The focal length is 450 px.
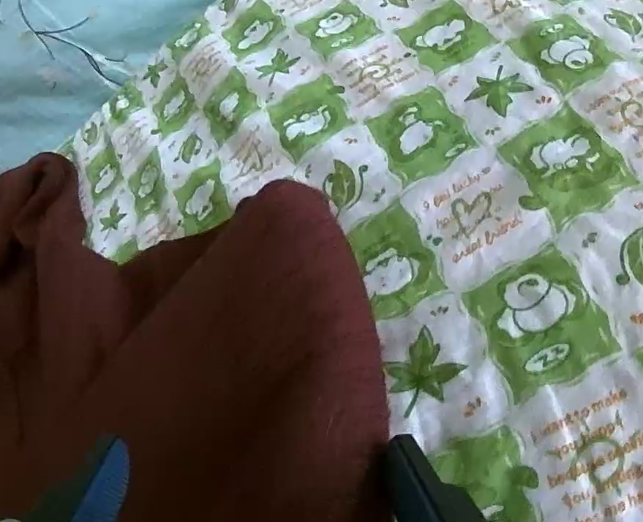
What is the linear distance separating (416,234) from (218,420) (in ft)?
0.32

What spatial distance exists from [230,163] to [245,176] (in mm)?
17

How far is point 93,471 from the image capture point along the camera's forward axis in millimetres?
83

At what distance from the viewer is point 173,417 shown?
15.9 cm

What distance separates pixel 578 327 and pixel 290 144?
156mm

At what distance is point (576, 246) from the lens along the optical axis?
127mm

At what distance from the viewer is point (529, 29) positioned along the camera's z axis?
17.2cm

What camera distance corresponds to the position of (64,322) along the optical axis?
9.55 inches

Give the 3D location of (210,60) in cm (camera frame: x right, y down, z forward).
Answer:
(-6.9, -13.6, 27.4)

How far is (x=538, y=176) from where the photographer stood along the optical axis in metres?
0.14

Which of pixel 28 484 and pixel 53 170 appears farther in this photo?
pixel 53 170

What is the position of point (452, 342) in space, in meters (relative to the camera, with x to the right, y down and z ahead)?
(0.042, 0.024, 0.137)

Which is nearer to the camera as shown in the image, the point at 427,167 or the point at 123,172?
the point at 427,167

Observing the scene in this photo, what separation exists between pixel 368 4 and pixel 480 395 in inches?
8.33

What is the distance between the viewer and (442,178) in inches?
6.60

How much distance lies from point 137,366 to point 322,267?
0.308 feet

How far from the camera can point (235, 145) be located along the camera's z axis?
9.57 inches

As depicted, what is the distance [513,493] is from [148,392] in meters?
0.14

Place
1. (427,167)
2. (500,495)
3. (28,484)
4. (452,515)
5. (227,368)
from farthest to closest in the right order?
(28,484) > (427,167) > (227,368) > (500,495) > (452,515)

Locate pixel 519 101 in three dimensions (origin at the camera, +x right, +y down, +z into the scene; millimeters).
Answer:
(81, -66, 162)

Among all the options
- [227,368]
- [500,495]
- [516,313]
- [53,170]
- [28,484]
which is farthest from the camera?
[53,170]

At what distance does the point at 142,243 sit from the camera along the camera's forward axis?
0.27 m

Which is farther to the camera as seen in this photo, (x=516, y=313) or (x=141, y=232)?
(x=141, y=232)
